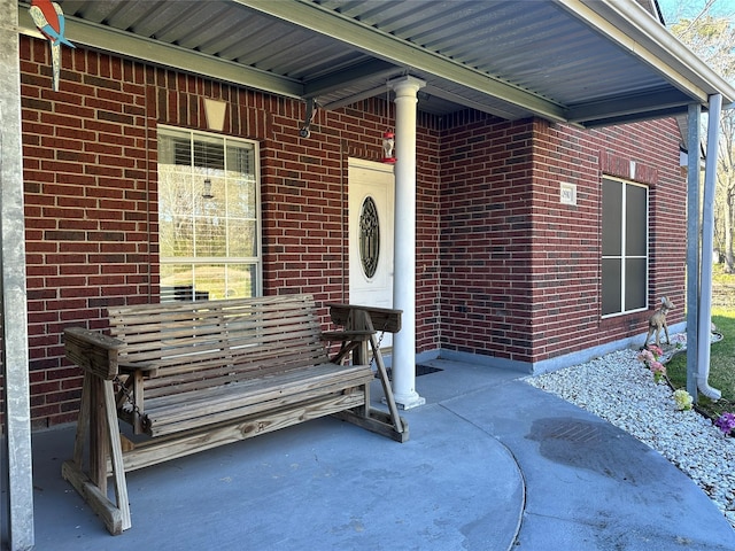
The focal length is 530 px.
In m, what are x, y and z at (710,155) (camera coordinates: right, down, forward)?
(3.10, -1.09, 4.77)

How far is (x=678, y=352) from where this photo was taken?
6977mm

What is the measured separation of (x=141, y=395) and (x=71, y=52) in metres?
2.48

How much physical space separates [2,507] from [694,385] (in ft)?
17.2

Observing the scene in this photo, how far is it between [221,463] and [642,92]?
4.80 m

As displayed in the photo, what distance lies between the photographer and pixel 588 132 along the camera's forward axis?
6285mm

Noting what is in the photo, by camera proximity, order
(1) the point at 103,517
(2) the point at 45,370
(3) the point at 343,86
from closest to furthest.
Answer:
(1) the point at 103,517 → (2) the point at 45,370 → (3) the point at 343,86

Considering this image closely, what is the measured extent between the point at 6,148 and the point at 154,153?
6.31ft

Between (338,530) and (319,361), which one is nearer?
(338,530)

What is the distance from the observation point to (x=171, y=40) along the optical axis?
3.65 m

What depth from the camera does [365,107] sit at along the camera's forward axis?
17.8ft

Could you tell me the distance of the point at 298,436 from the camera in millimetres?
3580

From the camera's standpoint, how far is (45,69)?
11.4ft

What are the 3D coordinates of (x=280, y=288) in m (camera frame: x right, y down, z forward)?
(-0.78, 0.12, 4.71)

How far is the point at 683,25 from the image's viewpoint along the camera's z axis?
15.7 m

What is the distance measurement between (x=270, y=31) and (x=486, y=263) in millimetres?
3418

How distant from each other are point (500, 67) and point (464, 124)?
5.82 ft

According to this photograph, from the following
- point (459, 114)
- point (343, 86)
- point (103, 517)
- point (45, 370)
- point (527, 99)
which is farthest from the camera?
point (459, 114)

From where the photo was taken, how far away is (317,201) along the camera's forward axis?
498 cm

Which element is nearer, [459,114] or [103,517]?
[103,517]

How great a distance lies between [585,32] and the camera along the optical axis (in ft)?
11.7

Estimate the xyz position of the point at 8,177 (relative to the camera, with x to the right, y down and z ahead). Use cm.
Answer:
(-144, -39, 212)

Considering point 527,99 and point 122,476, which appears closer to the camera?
point 122,476
